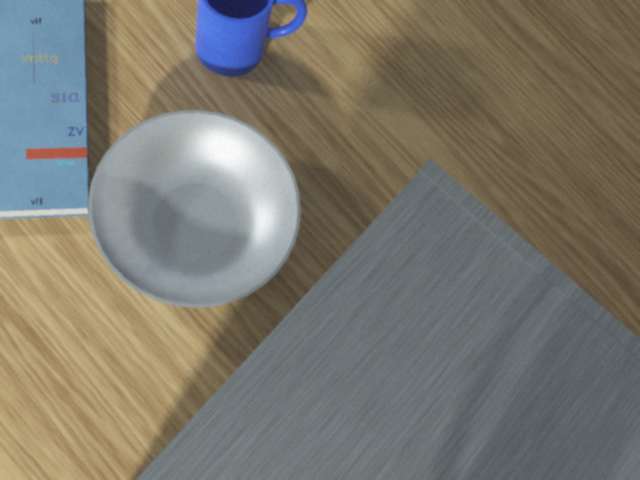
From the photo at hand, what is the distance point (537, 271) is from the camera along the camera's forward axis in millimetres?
555

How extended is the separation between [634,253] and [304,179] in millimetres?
340

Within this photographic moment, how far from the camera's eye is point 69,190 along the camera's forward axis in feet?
2.58

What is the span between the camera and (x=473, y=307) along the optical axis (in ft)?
1.77

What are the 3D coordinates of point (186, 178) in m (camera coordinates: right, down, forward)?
(-0.125, -0.058, 0.825)

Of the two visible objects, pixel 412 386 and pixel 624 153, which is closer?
pixel 412 386

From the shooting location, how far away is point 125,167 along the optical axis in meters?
0.80

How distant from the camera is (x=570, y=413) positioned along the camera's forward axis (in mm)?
530

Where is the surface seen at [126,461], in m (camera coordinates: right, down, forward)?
(-0.163, 0.187, 0.742)

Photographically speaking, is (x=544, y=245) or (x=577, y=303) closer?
(x=577, y=303)

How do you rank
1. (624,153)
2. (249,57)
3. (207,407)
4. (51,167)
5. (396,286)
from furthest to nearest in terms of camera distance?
(624,153)
(249,57)
(51,167)
(396,286)
(207,407)

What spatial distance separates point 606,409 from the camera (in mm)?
534

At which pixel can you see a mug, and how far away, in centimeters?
(239, 37), 80.2 centimeters

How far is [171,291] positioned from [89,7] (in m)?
0.31

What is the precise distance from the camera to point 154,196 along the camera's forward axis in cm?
81.4

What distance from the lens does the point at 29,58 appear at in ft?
2.69

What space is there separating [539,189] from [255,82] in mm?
305

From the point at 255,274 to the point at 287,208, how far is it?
68 mm
